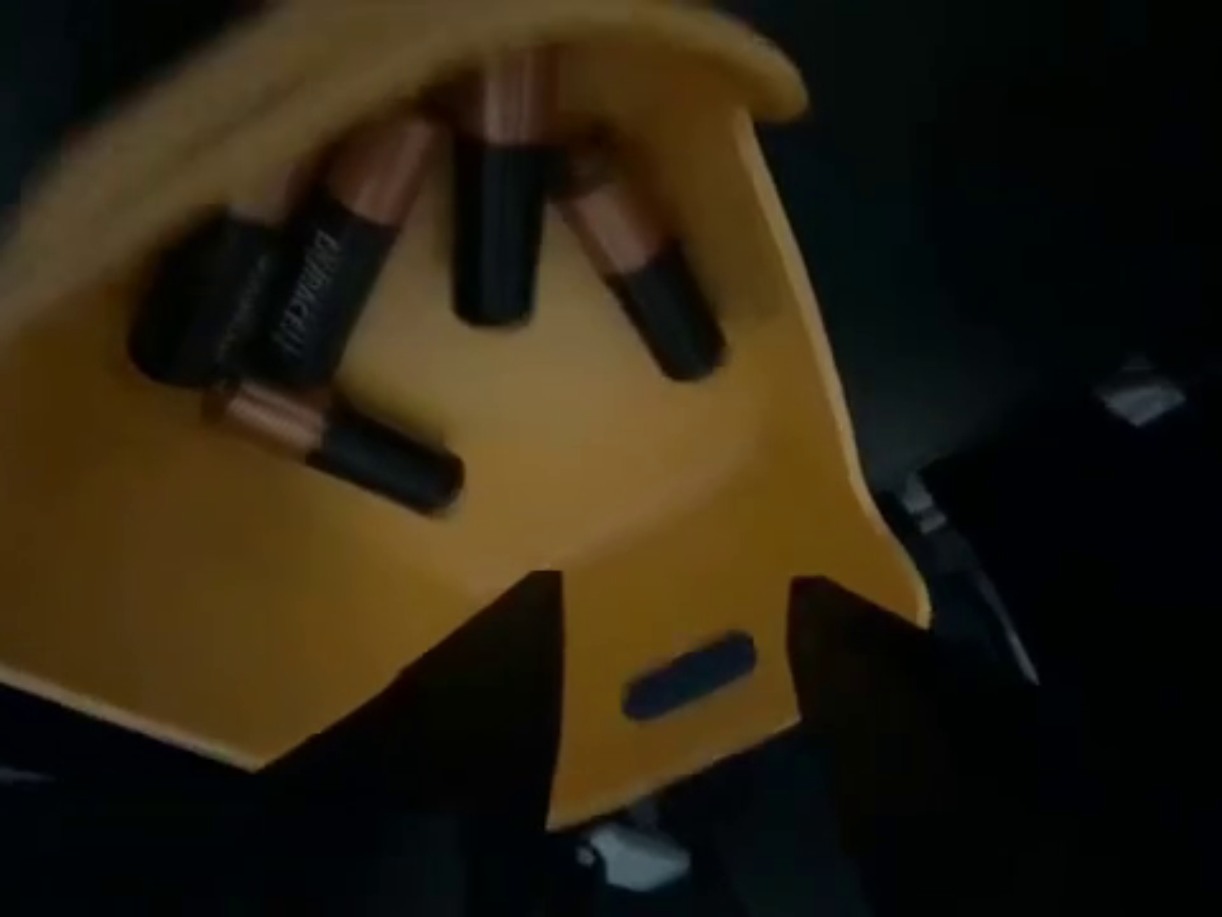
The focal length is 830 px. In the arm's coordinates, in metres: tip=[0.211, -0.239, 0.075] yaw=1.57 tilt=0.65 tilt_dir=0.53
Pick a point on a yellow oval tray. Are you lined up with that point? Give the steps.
Yellow oval tray: at (136, 569)
Spot straight below the gripper: (526, 314)
Error right in the image ~ -0.069 m
Error up in the image ~ -0.005 m
Image right, in the arm's axes = (cos(yaw), sin(yaw)) = (cos(1.57), sin(1.57)) = (0.001, 1.000)
Image up, in the arm's axes = (-sin(yaw), cos(yaw)) = (-1.000, 0.001)
Move = error right * image right + error up * image up = -0.069 * (0.001, 1.000) + (-0.005) * (-1.000, 0.001) = (0.005, -0.069) m
New position = tip + move = (0.211, -0.239) + (0.005, -0.069) = (0.216, -0.308) m
Length of the move = sqrt(0.005**2 + (-0.069)**2) = 0.069 m
Lined up (within 0.02 m)? 0.069 >= 0.02, so no
